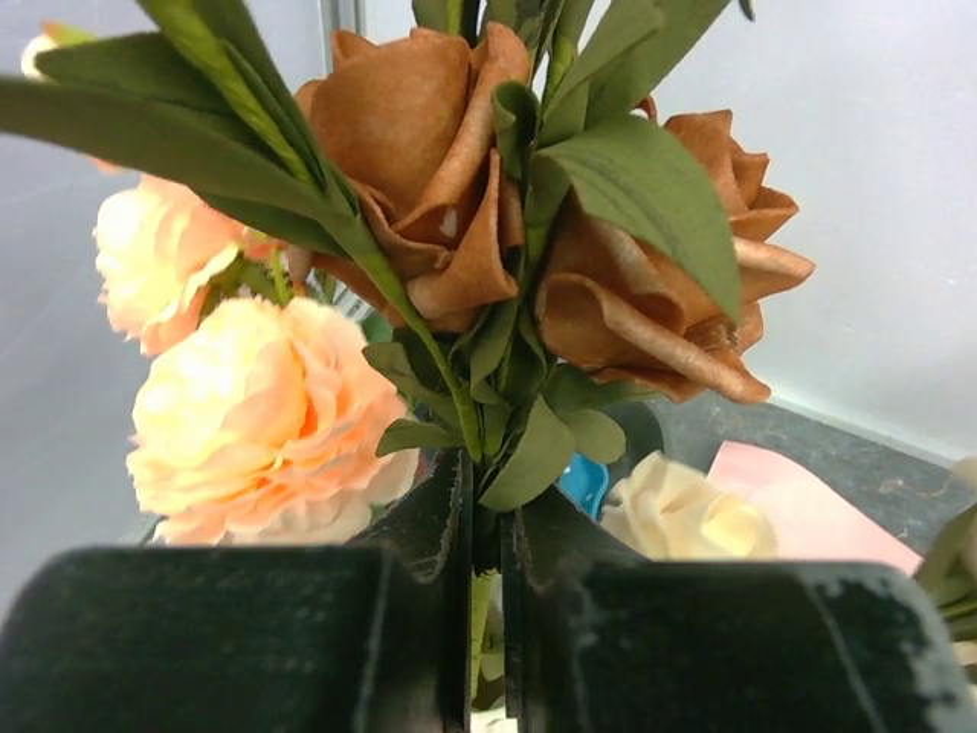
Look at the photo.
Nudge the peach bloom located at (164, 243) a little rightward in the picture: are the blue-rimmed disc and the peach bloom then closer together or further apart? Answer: closer together
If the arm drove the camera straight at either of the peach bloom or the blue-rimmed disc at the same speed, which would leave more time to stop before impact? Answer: the blue-rimmed disc
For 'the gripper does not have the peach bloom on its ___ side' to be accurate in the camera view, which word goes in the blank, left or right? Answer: right
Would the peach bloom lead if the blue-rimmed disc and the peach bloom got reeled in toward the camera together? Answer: yes
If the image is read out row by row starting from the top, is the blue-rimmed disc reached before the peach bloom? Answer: no
